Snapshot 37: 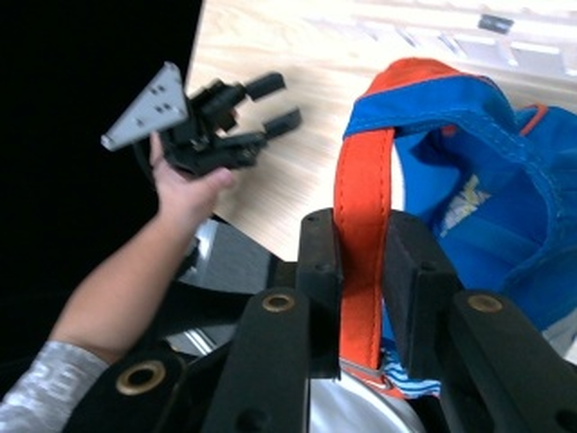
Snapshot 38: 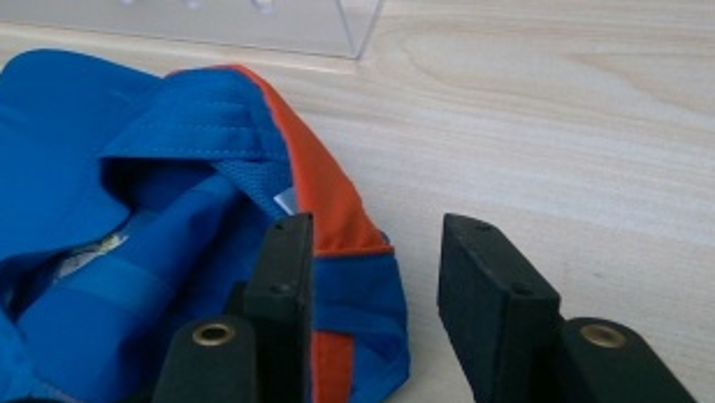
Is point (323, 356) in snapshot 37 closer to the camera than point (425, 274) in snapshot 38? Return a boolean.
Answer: True
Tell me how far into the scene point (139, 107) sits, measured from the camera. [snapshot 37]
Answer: About 35.0 cm.
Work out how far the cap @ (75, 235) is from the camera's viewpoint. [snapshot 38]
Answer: About 21.5 cm.
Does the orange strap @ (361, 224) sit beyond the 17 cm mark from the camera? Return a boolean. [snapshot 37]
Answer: False
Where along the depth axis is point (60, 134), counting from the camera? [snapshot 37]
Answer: About 113.2 cm.
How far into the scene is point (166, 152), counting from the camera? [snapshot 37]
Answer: About 38.5 cm.
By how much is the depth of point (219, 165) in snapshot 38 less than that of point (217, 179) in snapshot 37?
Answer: 21.8 cm.
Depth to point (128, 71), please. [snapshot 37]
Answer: About 115.9 cm.
